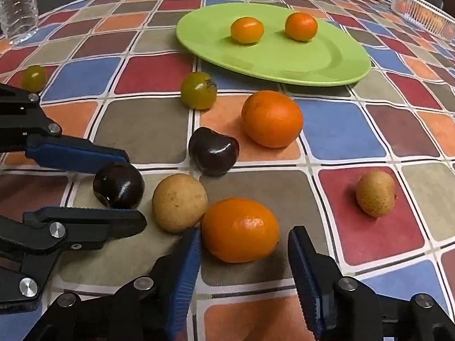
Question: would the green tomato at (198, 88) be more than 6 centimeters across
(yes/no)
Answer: No.

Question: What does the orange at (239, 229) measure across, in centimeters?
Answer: 4 centimeters.

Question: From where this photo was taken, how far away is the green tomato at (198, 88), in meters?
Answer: 0.18 meters.

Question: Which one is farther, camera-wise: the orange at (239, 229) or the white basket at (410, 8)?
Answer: The white basket.

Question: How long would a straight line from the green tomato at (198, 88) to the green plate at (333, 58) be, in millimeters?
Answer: 174 millimeters.

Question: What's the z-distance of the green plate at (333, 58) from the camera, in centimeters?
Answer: 27 centimeters.

